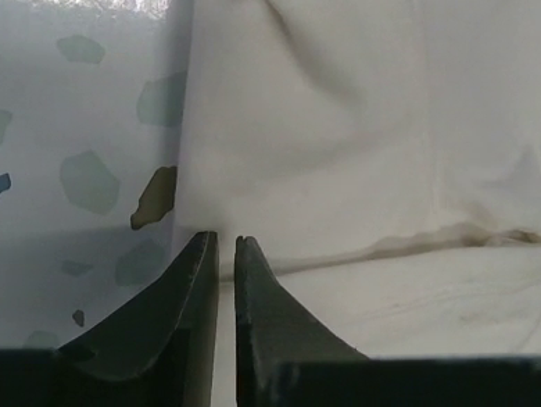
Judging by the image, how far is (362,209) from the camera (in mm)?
180

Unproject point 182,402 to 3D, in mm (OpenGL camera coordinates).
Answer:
(-12, -28, -78)

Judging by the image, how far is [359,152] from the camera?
0.557 feet

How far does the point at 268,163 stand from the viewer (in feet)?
0.507

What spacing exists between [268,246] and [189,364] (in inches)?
3.26

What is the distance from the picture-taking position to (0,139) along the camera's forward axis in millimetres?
130

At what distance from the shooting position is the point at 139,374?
57 millimetres

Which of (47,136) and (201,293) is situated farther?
(47,136)

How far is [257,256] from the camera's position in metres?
0.124

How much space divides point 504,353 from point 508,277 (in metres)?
0.039

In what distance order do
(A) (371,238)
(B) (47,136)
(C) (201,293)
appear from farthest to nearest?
(A) (371,238) > (B) (47,136) > (C) (201,293)

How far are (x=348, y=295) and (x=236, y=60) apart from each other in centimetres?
8.8

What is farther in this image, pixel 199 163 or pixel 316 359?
pixel 199 163

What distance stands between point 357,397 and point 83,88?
0.123 metres

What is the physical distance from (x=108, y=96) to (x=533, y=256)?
17.2 cm

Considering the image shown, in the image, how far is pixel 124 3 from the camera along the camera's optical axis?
135mm

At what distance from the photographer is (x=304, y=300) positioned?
0.176 meters

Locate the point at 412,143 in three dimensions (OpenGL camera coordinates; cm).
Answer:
(4.7, 2.0, -18.1)

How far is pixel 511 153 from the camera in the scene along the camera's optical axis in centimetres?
20.6

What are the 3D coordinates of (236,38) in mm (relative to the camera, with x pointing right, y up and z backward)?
(-9, 42, -136)

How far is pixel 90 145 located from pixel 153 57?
29 millimetres

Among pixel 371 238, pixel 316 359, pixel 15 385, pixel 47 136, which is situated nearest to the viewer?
pixel 15 385

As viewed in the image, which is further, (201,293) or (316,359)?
(201,293)
